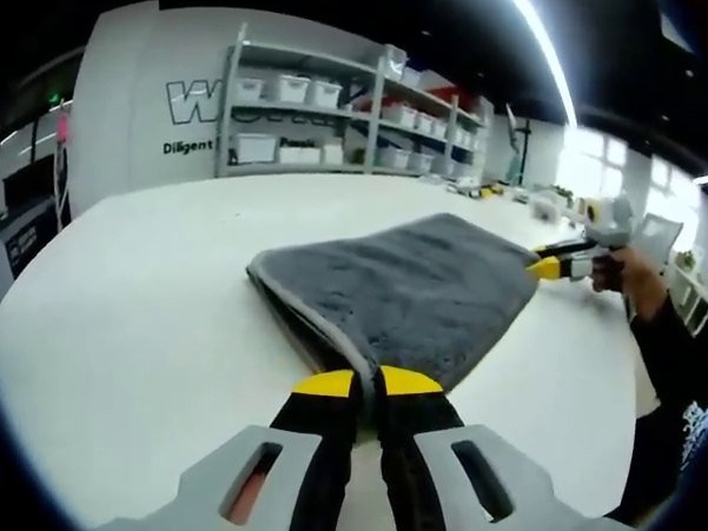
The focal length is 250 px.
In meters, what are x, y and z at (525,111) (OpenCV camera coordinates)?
(3.611, -3.235, 3.582)

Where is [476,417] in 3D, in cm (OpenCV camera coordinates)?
(7.1, 9.0, 11.4)

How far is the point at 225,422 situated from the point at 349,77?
3.00 metres

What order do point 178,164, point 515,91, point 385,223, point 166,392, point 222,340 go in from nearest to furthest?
1. point 166,392
2. point 222,340
3. point 385,223
4. point 178,164
5. point 515,91

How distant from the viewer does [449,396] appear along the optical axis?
0.13m

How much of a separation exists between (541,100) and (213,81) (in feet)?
17.47

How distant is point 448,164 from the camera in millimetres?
3440

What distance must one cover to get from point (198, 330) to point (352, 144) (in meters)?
3.05

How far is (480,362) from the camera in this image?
153 millimetres

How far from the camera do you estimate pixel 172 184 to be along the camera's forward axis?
1833 millimetres

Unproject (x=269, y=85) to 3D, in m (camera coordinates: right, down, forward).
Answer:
(-0.745, -1.532, 1.647)

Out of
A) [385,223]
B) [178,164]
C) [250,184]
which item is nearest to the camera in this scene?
[385,223]

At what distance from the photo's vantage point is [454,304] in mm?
191

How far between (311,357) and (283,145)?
266.9 cm

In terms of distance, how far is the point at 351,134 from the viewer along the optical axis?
107.53 inches

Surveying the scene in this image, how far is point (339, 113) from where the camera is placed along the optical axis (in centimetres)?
198.1

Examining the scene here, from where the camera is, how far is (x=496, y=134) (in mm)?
4101

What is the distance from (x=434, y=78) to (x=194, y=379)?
14.655 ft

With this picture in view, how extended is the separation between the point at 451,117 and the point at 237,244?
12.380 ft

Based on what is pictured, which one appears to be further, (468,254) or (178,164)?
(178,164)

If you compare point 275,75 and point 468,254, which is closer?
point 468,254

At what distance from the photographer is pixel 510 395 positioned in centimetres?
12.7

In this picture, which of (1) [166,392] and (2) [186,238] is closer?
(1) [166,392]
